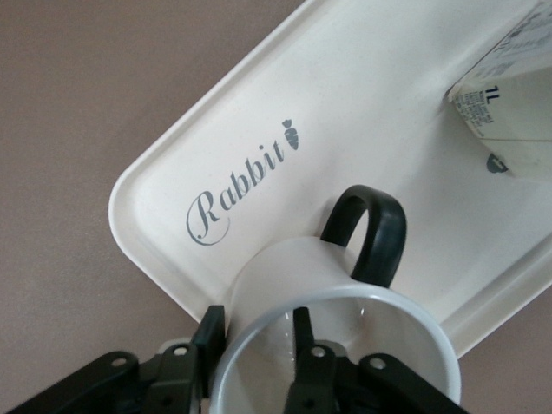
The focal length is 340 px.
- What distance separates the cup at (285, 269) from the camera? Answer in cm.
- Approx. 14.6 centimetres.
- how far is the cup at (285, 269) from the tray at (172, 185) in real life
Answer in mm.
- Approx. 83 millimetres.
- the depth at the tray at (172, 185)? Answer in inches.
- Approx. 7.4 inches.
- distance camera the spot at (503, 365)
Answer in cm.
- Approx. 22.8 centimetres.
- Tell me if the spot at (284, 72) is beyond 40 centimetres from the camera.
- No.
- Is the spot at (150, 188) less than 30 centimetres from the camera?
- Yes.
